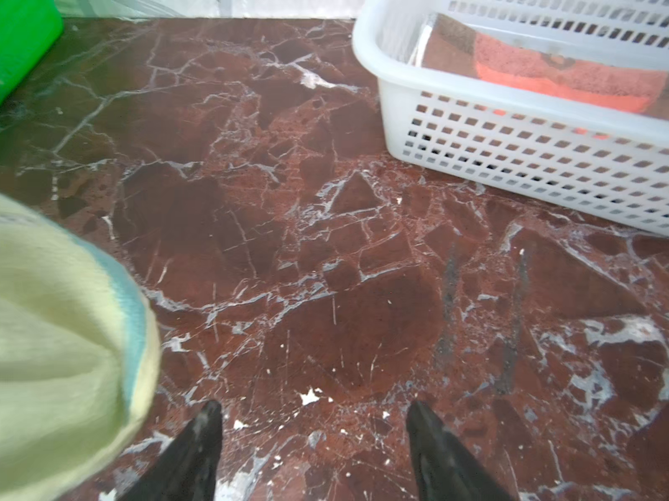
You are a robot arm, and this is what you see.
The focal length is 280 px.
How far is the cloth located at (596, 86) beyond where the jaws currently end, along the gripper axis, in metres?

0.222

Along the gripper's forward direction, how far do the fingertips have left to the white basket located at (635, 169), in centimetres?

10.5

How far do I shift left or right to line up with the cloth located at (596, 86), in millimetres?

256 right

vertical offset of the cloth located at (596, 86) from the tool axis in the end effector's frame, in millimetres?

98 up

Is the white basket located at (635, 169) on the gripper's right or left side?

right

